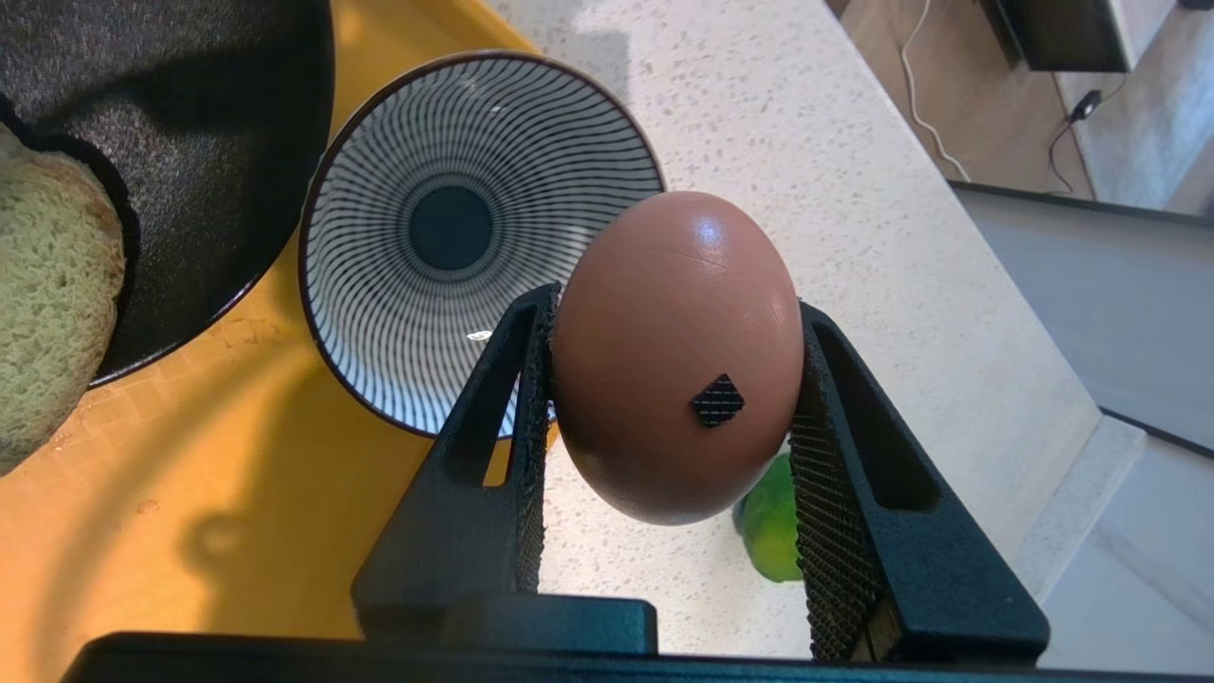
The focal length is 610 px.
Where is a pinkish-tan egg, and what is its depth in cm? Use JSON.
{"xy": [677, 352], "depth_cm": 9.2}
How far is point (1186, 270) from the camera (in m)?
0.69
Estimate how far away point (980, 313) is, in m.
0.46
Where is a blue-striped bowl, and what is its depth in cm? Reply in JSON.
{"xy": [456, 217], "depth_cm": 21.3}
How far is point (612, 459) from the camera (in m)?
0.10
